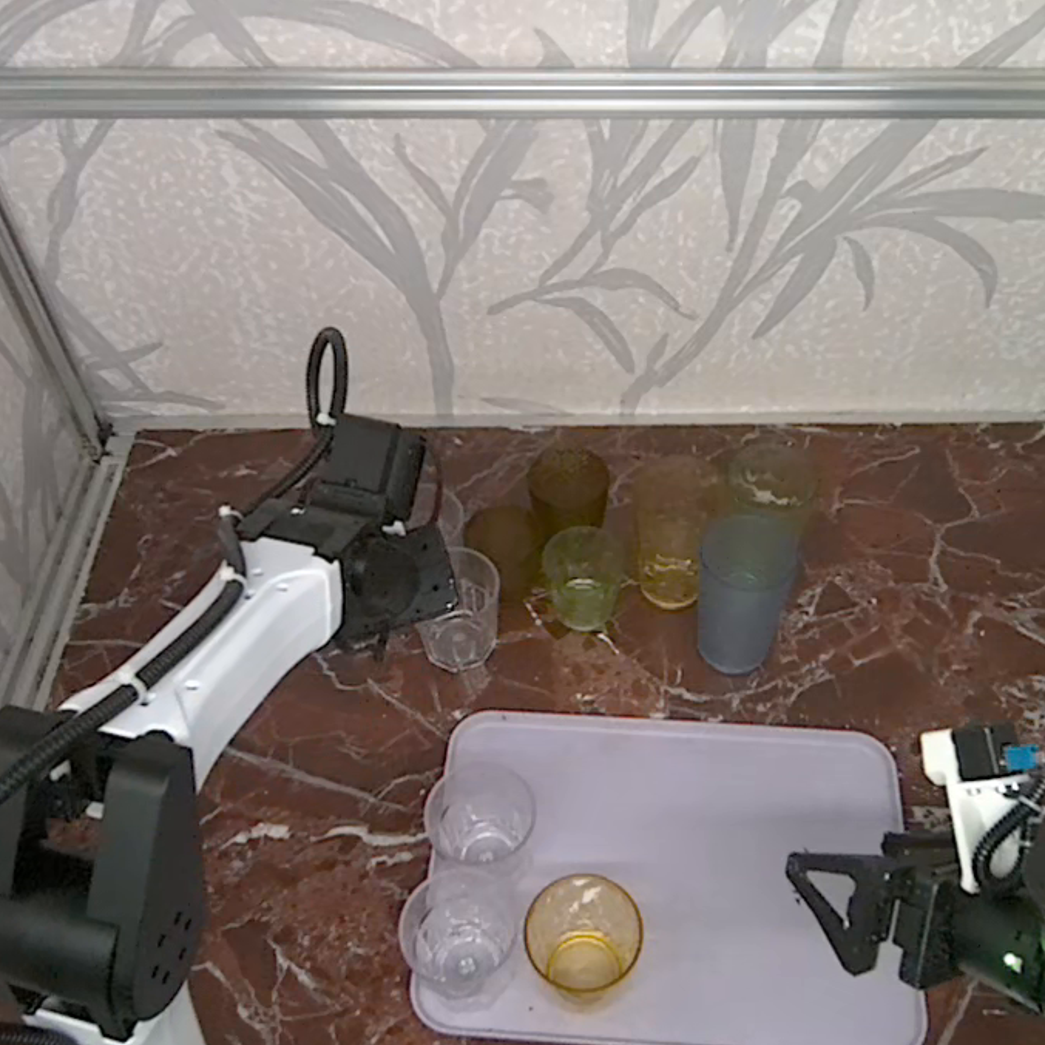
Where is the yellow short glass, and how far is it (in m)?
(585, 931), 0.869 m
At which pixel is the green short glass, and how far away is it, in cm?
(585, 564), 107.2 cm
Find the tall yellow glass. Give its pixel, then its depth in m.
(664, 499), 1.048 m
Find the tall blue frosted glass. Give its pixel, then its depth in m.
(750, 556), 1.035 m
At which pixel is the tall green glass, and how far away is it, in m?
(772, 460), 1.270 m
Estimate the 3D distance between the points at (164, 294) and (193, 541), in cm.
25.2
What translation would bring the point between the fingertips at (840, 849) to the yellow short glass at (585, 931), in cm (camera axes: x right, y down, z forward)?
-16.4, 10.2, 13.7
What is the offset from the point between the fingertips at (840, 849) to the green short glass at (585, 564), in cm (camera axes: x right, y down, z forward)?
-16.4, -17.2, 34.0
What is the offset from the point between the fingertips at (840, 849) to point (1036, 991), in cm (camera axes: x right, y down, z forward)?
7.6, 3.9, -12.7
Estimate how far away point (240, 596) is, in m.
0.602
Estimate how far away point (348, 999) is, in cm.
85.3
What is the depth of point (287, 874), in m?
0.918
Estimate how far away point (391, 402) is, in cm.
127.1
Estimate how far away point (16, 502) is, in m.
1.138
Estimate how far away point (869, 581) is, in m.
1.111
